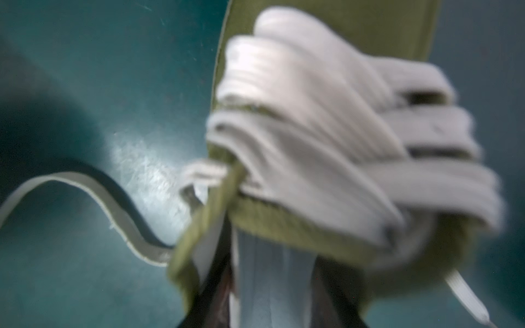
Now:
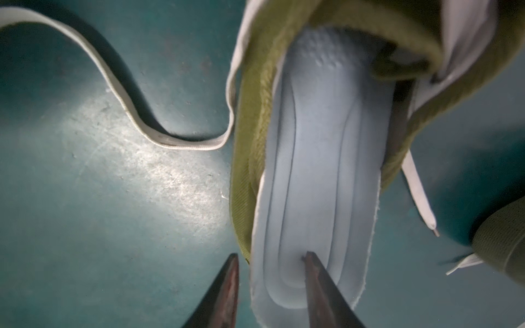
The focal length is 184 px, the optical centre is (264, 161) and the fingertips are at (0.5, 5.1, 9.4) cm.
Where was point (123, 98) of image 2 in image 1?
[125, 229]
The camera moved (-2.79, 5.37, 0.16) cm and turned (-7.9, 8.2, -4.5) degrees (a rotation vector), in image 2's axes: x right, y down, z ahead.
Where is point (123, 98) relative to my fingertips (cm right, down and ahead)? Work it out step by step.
Match in image 1: (125, 229)
Lens distortion: small, but non-square pixels can throw off triangulation
Depth by eye ≈ 11.7 cm
Right of the camera ≈ -9.0 cm
Down from the camera ≈ -3.8 cm
Offset = (right, down, depth) - fingertips = (-9.0, -3.8, 11.7) - (0.5, 5.1, 9.4) = (-9.5, -8.9, 2.3) cm
Between the fingers? no
